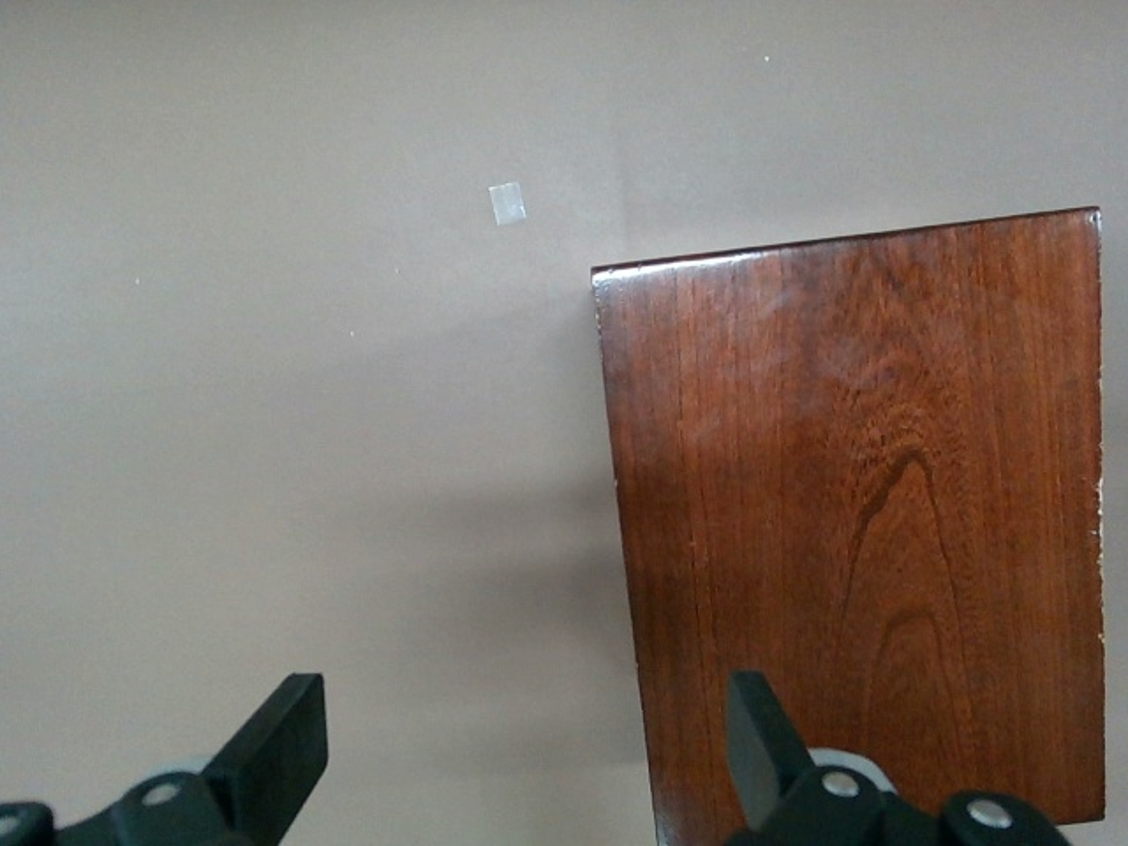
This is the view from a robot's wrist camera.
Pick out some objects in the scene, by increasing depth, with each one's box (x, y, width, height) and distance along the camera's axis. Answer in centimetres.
- brown wooden box: [594, 208, 509, 638]; 35.9 cm
- clear tape piece: [488, 182, 39, 44]; 54.1 cm

